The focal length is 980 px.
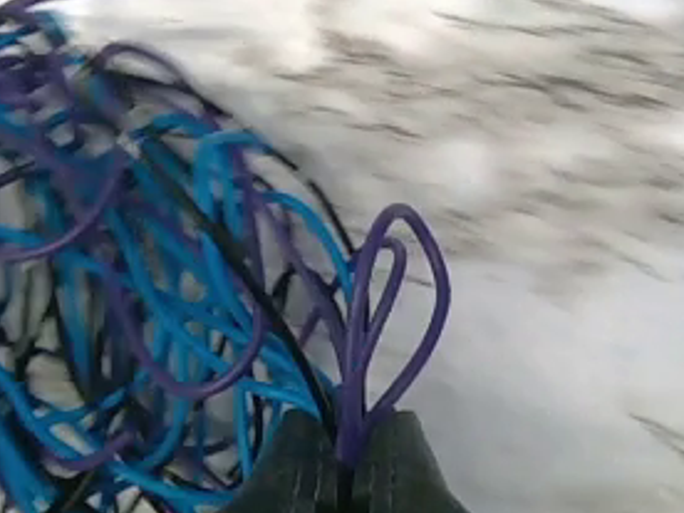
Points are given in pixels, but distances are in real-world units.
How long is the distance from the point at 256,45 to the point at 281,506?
9.6 cm

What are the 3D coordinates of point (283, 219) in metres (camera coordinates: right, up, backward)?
(-0.010, 0.006, -0.173)

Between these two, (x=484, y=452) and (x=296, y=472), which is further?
(x=484, y=452)

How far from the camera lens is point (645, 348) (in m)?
0.166

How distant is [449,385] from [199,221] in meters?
0.052

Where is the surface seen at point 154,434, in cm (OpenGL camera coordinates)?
(-3.3, -3.2, -17.2)

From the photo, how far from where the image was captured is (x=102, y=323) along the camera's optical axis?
17.3 centimetres

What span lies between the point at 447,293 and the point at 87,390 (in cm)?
6.6

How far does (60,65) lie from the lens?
17.3cm

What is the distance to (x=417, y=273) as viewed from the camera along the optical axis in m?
0.172

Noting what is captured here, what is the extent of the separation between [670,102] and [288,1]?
0.221ft

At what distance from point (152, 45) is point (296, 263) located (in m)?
0.047

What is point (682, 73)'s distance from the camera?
0.530 feet

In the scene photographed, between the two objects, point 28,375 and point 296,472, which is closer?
point 296,472

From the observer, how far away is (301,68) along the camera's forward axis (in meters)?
0.172

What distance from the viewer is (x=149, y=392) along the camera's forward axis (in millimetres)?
172

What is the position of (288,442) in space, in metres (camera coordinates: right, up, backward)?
(-0.007, -0.024, -0.124)

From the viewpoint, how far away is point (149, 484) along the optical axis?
0.167 meters

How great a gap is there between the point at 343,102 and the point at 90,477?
0.259 feet

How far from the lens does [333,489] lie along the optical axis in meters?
0.108
